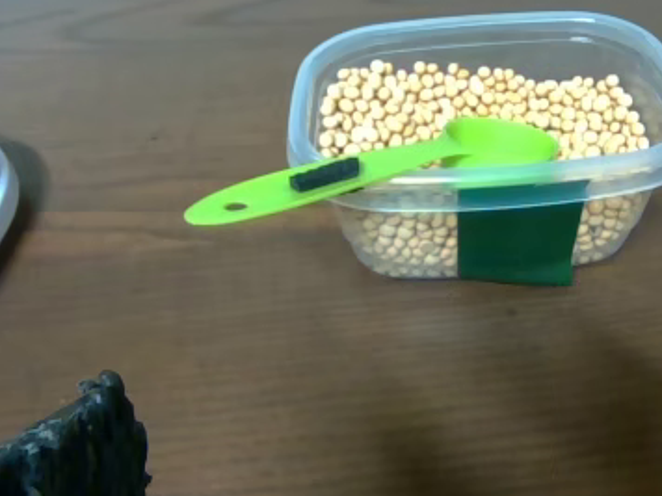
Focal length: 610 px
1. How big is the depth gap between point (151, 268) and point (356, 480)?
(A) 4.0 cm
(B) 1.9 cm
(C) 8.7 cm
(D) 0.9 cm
(C) 8.7 cm
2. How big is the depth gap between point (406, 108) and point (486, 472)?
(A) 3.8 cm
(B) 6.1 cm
(B) 6.1 cm
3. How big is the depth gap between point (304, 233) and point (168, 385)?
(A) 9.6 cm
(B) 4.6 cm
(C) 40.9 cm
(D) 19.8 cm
(B) 4.6 cm
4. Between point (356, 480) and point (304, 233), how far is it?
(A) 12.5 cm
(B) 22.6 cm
(A) 12.5 cm
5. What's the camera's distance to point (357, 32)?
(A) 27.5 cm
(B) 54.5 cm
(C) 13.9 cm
(A) 27.5 cm
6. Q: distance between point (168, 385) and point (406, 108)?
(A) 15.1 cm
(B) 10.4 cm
(A) 15.1 cm
